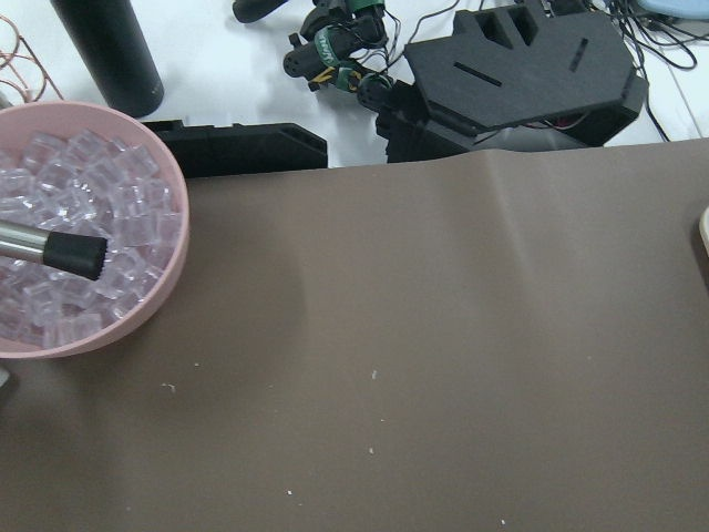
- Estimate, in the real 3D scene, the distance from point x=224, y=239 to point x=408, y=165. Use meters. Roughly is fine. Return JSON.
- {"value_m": 0.19}
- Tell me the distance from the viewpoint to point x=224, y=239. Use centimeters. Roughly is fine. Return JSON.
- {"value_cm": 46}
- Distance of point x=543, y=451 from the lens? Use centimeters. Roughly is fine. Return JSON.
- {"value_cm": 42}
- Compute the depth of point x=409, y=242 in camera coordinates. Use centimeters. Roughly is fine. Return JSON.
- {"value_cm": 48}
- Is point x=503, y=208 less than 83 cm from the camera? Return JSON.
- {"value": true}
